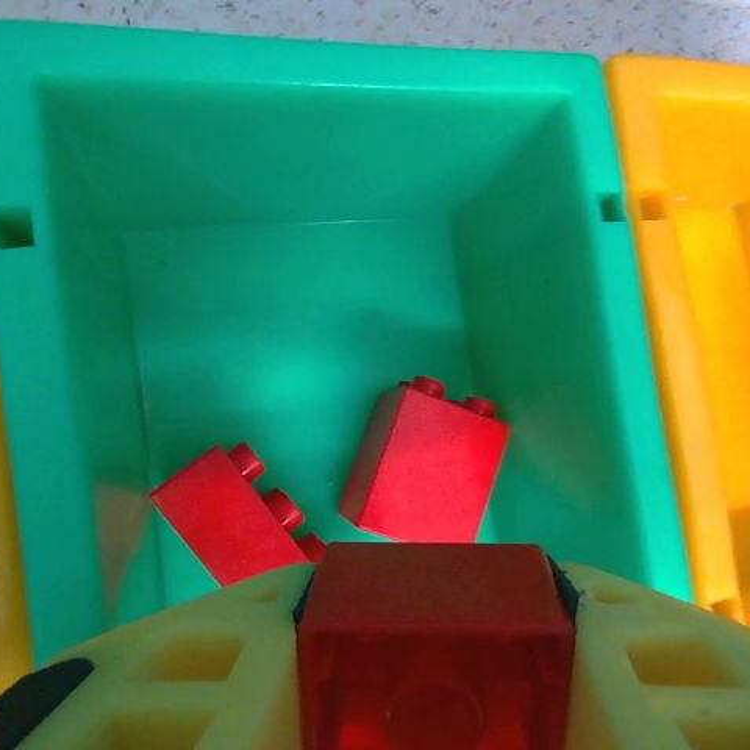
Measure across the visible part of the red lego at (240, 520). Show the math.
Actual span ≈ 2.4 cm
Edges: (197, 555), (279, 491)
Apparent span = √((279 − 197)² + (555 − 491)²) = 104 px
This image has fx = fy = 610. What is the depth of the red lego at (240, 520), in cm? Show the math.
Depth = focal length × actual span ÷ apparent span = 610 × 2.4 ÷ 104 = 14.1 cm
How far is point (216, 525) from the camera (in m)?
0.143
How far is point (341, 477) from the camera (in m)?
0.181
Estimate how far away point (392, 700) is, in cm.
7.2
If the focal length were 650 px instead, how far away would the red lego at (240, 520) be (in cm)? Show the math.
Depth = focal length × actual span ÷ apparent span = 650 × 2.4 ÷ 104 = 15.0 cm
